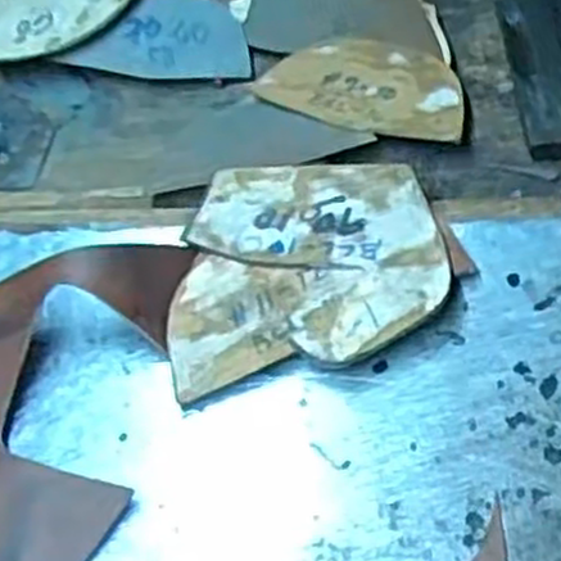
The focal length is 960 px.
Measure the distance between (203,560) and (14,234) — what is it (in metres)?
0.226

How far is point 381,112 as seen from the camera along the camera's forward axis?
1.950 feet

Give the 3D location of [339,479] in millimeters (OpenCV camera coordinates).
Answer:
(28, 92, 449)

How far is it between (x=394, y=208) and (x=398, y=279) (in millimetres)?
46

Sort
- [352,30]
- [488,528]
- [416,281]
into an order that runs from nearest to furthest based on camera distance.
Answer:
[488,528] → [416,281] → [352,30]

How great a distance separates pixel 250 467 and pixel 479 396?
0.114 m

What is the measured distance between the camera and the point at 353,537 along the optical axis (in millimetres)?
434

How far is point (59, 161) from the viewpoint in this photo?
0.629m

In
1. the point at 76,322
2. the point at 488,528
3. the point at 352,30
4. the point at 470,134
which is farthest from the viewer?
the point at 352,30

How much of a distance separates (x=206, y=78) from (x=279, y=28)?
0.061 metres

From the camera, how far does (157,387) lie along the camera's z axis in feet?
1.620

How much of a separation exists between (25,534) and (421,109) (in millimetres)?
329

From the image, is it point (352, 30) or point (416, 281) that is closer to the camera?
point (416, 281)

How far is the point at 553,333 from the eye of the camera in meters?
0.468

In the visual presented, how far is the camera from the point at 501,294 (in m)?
0.485

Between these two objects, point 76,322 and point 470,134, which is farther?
point 470,134

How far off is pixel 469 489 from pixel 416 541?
1.32 inches

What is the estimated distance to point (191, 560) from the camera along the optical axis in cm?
44.1

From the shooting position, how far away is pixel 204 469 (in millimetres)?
464

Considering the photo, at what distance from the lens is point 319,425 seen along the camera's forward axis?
466 mm

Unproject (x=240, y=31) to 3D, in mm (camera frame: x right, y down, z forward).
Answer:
(-27, -170, 655)

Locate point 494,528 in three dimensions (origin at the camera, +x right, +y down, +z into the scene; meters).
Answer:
(0.095, 0.110, 0.422)

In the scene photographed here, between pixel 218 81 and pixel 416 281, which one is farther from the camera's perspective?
pixel 218 81
